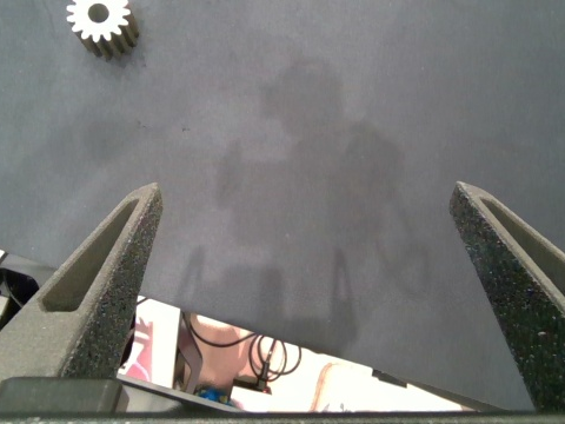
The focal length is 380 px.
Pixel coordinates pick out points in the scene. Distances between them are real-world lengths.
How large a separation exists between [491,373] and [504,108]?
0.204 metres

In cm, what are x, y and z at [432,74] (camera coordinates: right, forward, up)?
(11.8, 30.4, 10.8)

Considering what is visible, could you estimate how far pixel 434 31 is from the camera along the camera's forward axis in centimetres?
30.8

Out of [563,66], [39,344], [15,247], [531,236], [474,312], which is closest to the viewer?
[39,344]

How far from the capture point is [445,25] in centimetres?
30.9

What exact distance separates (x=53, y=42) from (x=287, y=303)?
25.7 cm

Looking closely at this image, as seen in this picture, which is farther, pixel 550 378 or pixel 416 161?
pixel 416 161

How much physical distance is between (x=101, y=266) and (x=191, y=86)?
0.222 metres

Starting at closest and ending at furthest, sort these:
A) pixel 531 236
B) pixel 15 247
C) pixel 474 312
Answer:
pixel 531 236 → pixel 15 247 → pixel 474 312

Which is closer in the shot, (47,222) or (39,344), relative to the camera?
(39,344)

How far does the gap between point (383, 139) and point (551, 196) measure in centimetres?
14.1

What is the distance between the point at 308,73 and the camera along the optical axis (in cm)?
29.3

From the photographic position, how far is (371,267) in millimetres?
283

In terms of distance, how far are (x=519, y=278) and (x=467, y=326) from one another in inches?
8.82

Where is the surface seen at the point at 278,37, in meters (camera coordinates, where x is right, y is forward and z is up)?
(-0.003, 0.294, 0.135)

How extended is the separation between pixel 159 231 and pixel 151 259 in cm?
2.1

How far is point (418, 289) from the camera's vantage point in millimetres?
286

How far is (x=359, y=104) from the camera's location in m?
0.295

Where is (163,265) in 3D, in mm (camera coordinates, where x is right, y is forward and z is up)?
(-85, 268, -38)

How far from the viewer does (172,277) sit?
0.878ft

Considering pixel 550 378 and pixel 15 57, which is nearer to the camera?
pixel 550 378

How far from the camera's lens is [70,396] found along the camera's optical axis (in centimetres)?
6.0

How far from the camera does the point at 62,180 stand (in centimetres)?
26.6
